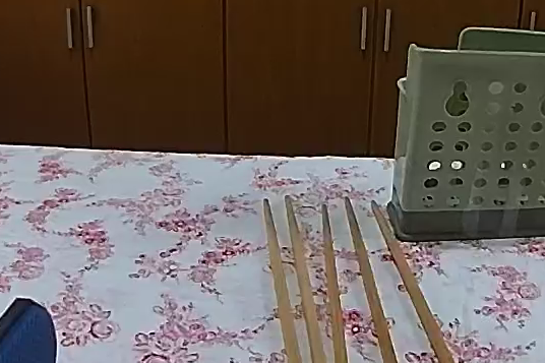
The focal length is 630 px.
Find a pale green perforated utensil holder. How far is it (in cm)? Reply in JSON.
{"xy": [484, 134], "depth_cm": 42.3}
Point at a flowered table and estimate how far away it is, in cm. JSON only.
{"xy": [116, 275], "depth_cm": 39.3}
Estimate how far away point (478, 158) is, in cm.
43.1
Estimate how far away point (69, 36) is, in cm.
156.5
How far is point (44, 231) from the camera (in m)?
0.435
